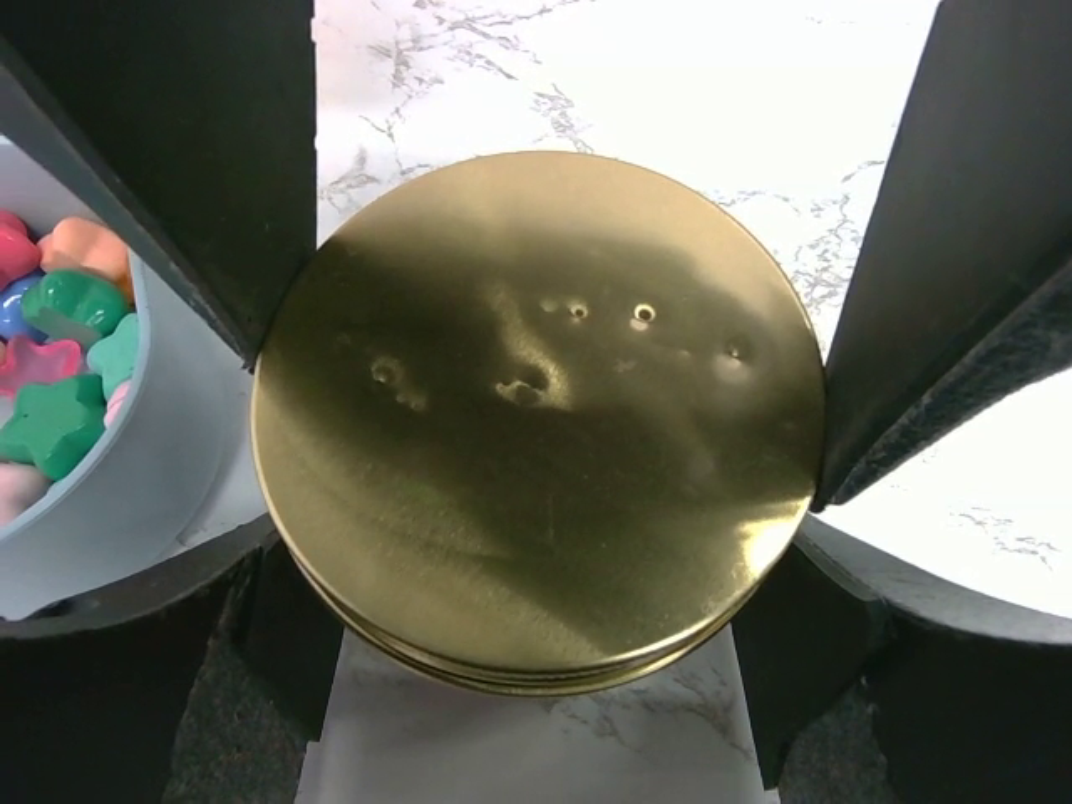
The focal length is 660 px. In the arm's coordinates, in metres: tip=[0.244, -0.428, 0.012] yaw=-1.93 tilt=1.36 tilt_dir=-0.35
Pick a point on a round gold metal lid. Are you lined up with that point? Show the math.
Round gold metal lid: pixel (538, 392)
Spot straight below the gripper: (538, 486)
Gap right in the picture ≈ 0.003 m
Gap up in the picture ≈ -0.010 m (measured parallel to the ground, though from here the point appears above the landing spot)
Picture right, in the arm's axes = (cos(yaw), sin(yaw)) = (cos(-1.93), sin(-1.93)) = (-0.352, -0.936)
Picture up, in the arm's axes = (-sin(yaw), cos(yaw)) = (0.936, -0.352)
Move = gap right · picture right + gap up · picture up = 0.003 · (-0.352, -0.936) + (-0.010) · (0.936, -0.352) = (-0.010, 0.001) m
Target = tip + move = (0.244, -0.428) + (-0.010, 0.001) = (0.234, -0.427) m
Length of the move = √((-0.010)² + 0.001²) = 0.010 m
Lined up (within 0.02 m)? 0.010 < 0.02, so yes
